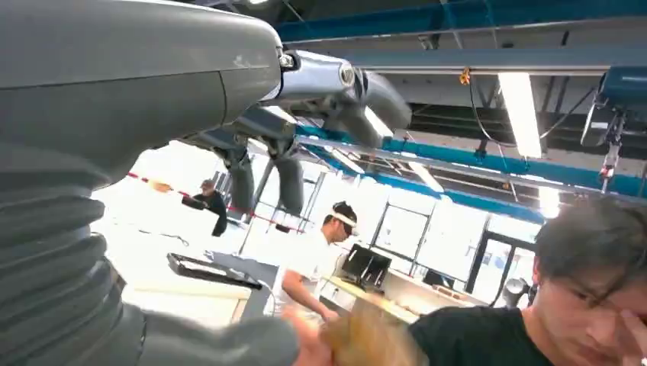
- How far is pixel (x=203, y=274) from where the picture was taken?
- Close to 19.3 in.
